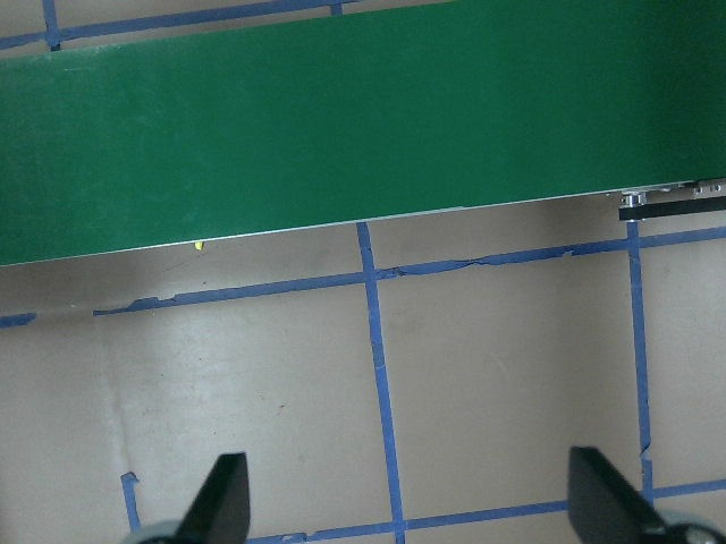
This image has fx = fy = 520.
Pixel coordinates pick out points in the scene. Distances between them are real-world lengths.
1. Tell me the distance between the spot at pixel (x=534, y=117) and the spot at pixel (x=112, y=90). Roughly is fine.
~31 cm.
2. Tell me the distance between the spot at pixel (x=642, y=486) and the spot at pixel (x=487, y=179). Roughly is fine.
~34 cm.
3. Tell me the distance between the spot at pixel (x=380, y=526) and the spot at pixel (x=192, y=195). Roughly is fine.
~35 cm.
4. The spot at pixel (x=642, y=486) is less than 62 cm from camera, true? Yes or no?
Yes.
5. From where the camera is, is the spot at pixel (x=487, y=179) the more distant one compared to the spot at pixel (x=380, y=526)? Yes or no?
No.
